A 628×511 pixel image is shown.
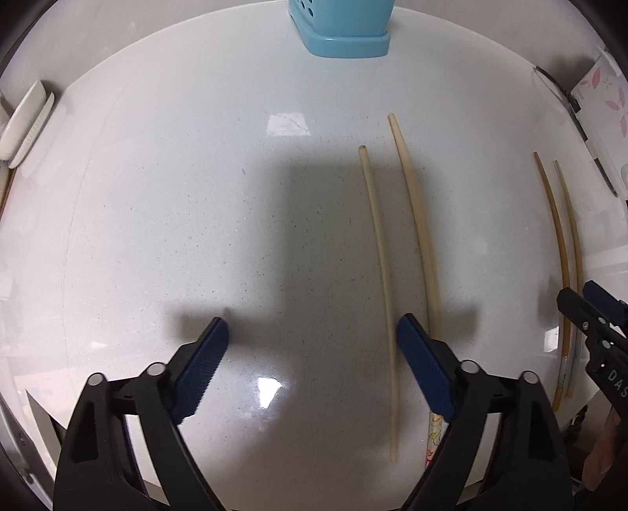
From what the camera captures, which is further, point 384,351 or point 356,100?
point 356,100

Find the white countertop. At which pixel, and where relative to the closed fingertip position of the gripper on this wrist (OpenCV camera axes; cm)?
(157, 235), offset (-9.9, -5.0, 0.2)

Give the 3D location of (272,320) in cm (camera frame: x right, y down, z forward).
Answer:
(-2.1, 3.3, 12.7)

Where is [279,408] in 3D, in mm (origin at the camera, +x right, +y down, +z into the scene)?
(-18, 85, 120)

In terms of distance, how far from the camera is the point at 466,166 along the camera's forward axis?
0.143m

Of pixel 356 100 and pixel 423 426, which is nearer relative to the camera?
pixel 423 426

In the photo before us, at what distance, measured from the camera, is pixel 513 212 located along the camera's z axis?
5.46 inches

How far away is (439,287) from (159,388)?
0.147 m

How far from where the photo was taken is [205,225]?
13.4 centimetres

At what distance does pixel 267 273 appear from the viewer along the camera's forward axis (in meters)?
0.131

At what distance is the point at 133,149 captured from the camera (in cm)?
14.3

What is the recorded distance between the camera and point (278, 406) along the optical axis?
12.0 cm

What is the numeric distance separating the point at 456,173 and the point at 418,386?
14.5 centimetres

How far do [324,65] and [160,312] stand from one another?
22.5 cm

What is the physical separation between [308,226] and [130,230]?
4.90 inches

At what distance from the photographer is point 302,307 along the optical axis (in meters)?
0.128

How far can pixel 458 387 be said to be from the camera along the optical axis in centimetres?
6.1
